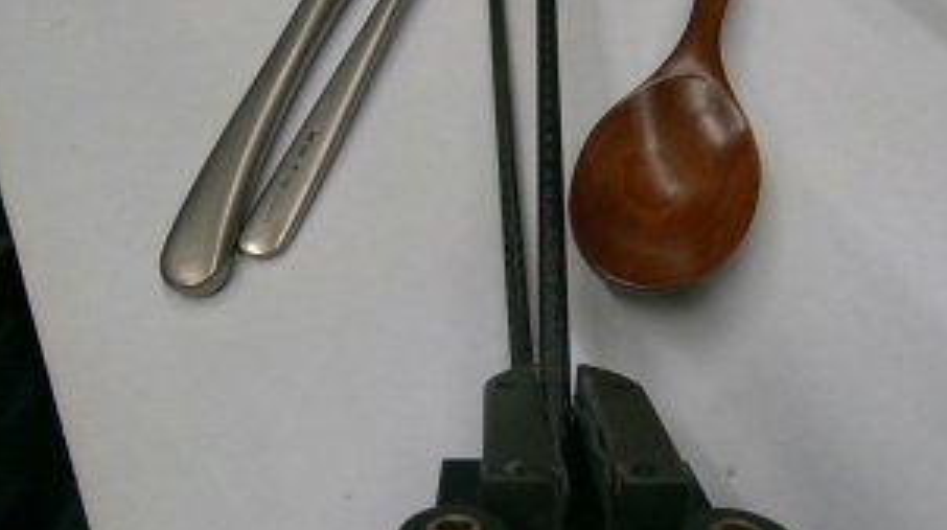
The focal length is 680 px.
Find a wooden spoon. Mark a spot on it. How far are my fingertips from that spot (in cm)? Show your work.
Where the fingertips would meet: at (542, 409), depth ≈ 11.2 cm
Wooden spoon: at (666, 174), depth ≈ 14.8 cm
Ahead = object depth − fingertip depth = 14.8 − 11.2 = 3.6 cm
Right of the fingertips ≈ 3.0 cm
Down from the fingertips ≈ -4.9 cm
Straight-line distance = √(ahead² + right² + down²) = √(3.6² + 3.0² + (-4.9)²) = 6.8 cm
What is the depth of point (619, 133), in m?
0.15
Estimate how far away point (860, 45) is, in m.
0.18
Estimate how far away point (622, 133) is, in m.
0.15
